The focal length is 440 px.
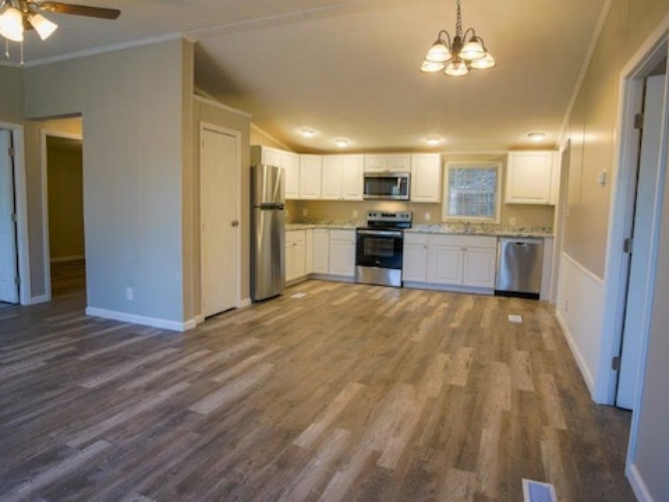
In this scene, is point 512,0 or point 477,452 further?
point 512,0

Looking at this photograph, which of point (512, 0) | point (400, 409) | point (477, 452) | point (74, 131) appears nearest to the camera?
point (477, 452)

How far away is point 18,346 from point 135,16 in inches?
115

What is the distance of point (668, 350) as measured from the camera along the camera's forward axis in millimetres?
1772

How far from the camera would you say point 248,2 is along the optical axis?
339cm

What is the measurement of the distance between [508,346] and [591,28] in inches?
107

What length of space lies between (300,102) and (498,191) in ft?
11.2

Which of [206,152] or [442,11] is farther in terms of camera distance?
[206,152]

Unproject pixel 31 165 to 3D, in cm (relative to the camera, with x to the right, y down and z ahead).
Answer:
(-356, -101, 510)

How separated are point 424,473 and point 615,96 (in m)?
2.65

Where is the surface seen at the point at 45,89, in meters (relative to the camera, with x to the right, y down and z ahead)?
(-3.18, -1.77, 4.78)

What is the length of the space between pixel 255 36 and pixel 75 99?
2.09 m

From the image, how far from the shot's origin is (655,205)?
1971 mm

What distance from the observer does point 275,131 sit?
6.80m

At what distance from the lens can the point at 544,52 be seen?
400 centimetres

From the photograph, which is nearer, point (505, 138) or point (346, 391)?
point (346, 391)

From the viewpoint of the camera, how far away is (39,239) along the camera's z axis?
5253 millimetres

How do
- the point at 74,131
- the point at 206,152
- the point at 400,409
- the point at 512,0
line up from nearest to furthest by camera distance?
the point at 400,409
the point at 512,0
the point at 206,152
the point at 74,131

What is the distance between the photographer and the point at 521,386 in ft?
10.3

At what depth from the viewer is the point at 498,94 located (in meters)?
4.84

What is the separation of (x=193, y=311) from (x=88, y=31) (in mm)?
2720

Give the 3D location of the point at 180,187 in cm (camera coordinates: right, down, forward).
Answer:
(-145, -60, 412)

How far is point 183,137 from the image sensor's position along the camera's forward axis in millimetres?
4109
